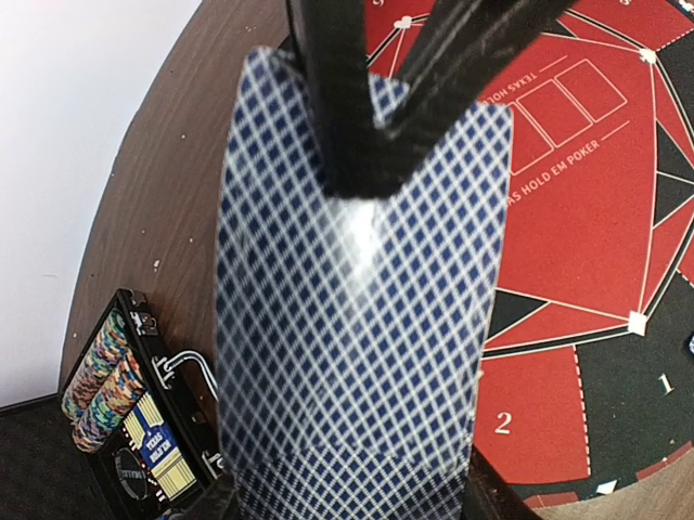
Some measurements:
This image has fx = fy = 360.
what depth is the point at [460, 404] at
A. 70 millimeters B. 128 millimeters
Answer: A
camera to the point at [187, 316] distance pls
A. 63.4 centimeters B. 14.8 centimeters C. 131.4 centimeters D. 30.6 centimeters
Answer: D
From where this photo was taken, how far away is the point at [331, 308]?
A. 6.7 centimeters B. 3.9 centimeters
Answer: A
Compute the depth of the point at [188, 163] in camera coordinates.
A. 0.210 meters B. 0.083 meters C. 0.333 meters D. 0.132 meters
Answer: C
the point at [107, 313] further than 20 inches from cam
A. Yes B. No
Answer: B
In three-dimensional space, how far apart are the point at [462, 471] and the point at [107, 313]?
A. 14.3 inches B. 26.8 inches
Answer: A
